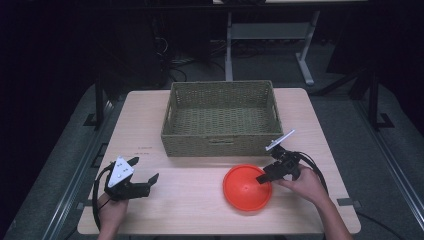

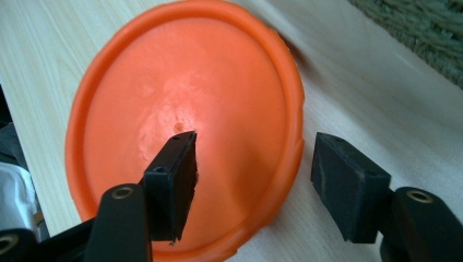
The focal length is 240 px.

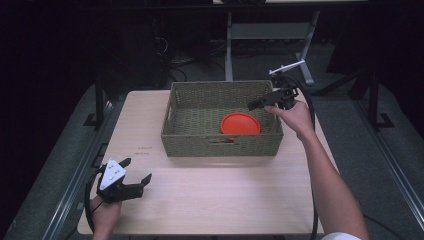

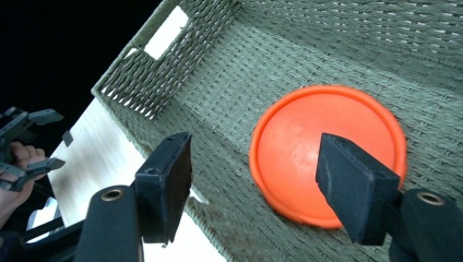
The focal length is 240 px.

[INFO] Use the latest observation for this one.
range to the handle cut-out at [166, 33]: 49.8 centimeters
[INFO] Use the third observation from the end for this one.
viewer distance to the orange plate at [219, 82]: 13.3 centimeters
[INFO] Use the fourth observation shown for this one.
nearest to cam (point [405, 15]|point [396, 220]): point [396, 220]
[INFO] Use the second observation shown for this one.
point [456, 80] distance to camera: 10.2 centimeters
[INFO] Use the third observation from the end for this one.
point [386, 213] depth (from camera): 6.6 centimeters
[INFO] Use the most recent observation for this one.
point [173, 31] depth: 48.6 centimeters
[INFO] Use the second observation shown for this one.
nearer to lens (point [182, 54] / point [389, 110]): point [389, 110]
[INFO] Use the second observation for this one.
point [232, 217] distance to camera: 11.7 centimeters
